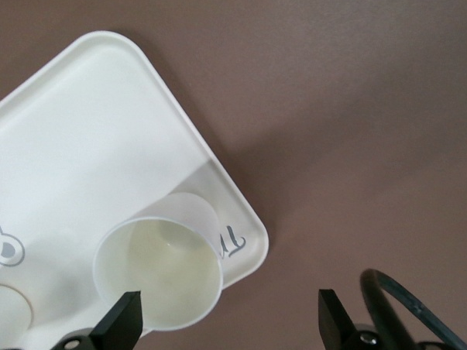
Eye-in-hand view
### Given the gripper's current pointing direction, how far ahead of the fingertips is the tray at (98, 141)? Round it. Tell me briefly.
Close to 9cm.

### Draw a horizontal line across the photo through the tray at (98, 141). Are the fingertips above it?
No.

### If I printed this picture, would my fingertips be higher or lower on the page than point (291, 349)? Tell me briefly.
The fingertips are higher in the picture.

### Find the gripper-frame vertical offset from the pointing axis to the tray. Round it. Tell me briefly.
Nudge it 9cm up.

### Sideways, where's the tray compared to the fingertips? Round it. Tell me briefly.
Approximately 11cm left.

